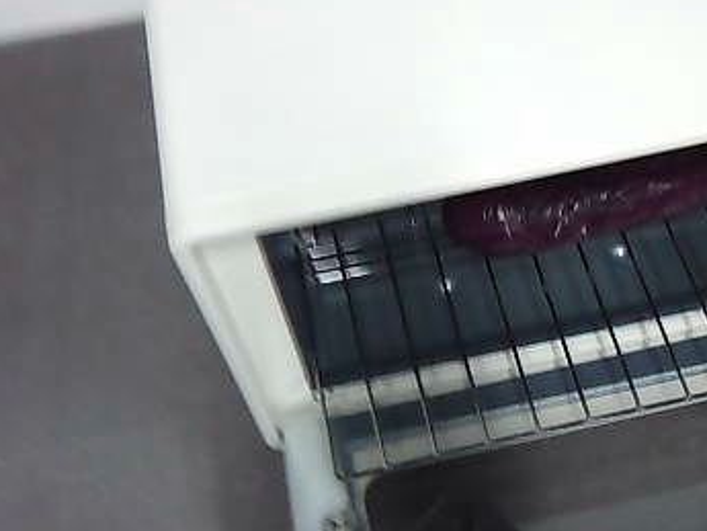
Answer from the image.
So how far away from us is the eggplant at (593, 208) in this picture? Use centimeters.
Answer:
42 cm
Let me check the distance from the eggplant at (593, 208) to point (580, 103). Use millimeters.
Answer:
99 mm
